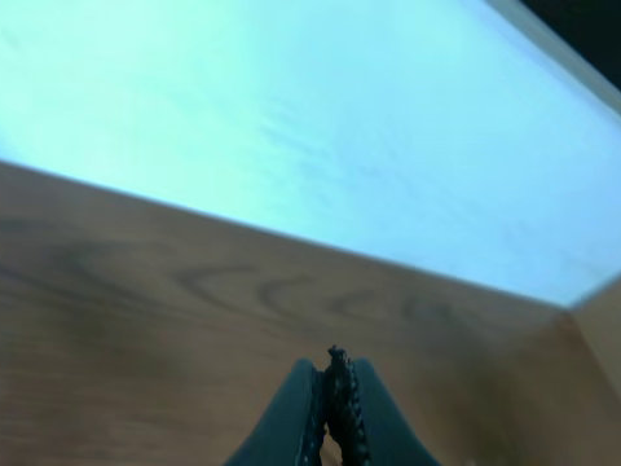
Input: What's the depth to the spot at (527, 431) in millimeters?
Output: 591 mm.
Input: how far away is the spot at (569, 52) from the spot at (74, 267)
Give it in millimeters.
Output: 576 mm.
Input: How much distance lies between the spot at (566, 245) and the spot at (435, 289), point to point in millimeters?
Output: 268 mm.
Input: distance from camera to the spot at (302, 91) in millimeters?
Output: 429 mm.
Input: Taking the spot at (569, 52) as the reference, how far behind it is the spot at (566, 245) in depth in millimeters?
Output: 272 mm.
